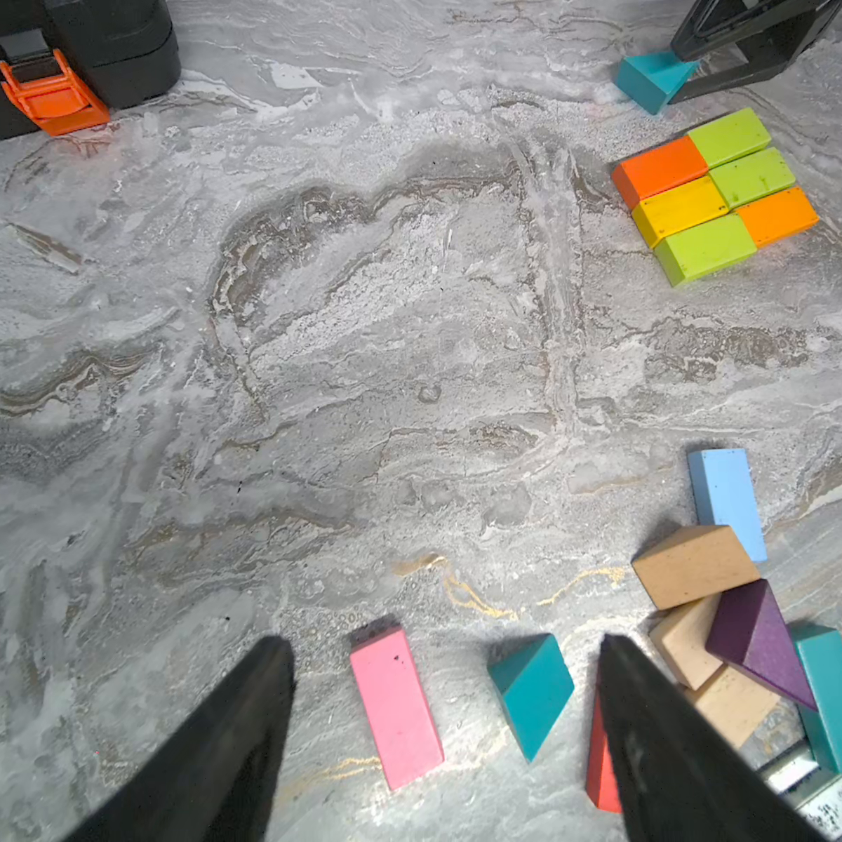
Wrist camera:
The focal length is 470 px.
vertical offset, wrist-cam image, gripper line to the pink block seen at <396, 707>
14cm down relative to the gripper axis.
Figure out the three-component gripper-frame offset to the teal wedge seen at <652, 79>.
14cm to the right, 13cm up and 33cm forward in the hand's frame.
so is the pink block seen at <396, 707> left of the tool tip or what
Return a boolean.
True
